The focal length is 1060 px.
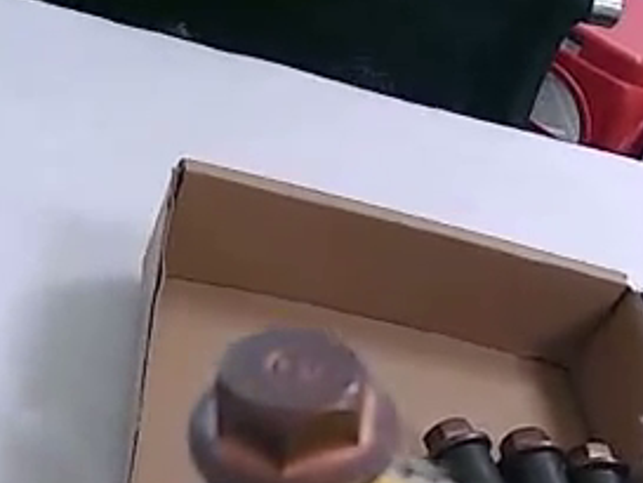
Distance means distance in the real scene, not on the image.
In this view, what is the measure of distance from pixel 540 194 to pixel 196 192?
194mm

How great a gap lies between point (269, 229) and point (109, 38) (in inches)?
5.76

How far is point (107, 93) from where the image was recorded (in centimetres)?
40.2

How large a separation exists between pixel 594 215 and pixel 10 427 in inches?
10.88

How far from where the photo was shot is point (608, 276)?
0.346m

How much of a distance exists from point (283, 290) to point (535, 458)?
9.5cm

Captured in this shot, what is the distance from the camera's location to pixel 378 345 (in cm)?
34.3

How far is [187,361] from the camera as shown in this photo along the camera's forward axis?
308 mm

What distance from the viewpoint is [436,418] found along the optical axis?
32.9 centimetres

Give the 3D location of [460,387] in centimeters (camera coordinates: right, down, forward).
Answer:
(4.5, 4.8, 34.3)

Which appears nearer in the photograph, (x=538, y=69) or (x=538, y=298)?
(x=538, y=298)

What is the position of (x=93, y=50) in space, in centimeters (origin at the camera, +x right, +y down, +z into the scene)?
(-8.9, -7.4, 41.9)

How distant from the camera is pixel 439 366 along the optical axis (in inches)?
13.65

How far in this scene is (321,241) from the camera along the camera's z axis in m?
0.328

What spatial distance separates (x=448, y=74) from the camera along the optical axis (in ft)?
2.772

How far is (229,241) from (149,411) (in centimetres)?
6.1

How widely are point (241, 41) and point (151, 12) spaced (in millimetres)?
69

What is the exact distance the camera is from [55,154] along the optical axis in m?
0.365

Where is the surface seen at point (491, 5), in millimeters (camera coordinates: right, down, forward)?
(128, -177, 809)
